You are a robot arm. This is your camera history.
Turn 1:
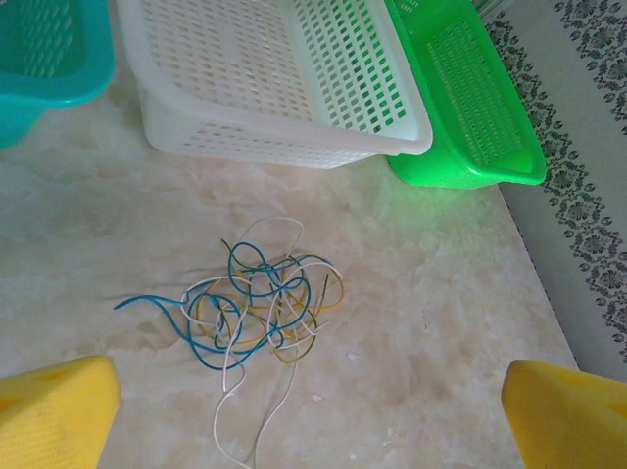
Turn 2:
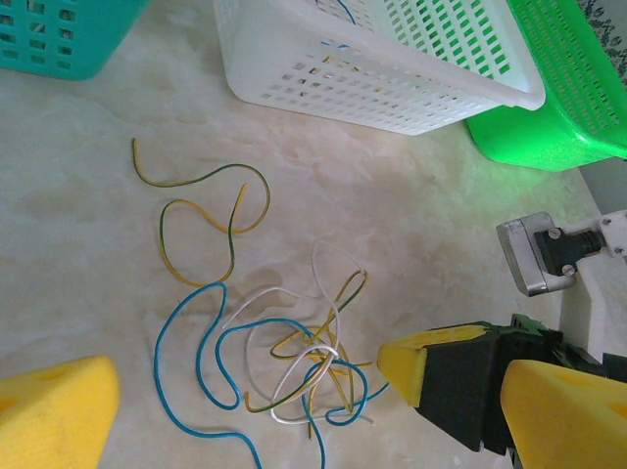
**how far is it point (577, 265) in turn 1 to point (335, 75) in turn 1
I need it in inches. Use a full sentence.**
Taking depth into account, point (577, 265) in turn 1 and point (335, 75) in turn 1 are 20.8 inches apart.

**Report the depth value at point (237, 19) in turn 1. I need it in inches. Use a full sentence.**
Point (237, 19) in turn 1 lies at roughly 16.0 inches from the camera.

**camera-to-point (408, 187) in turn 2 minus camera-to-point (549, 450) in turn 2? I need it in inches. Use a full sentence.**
Measured from the camera, point (408, 187) in turn 2 sits behind point (549, 450) in turn 2 by 10.3 inches.

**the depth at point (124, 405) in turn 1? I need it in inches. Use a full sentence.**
Point (124, 405) in turn 1 lies at roughly 9.0 inches from the camera.

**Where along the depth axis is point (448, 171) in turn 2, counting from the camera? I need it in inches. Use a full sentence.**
Along the camera's viewing axis, point (448, 171) in turn 2 is 15.1 inches out.

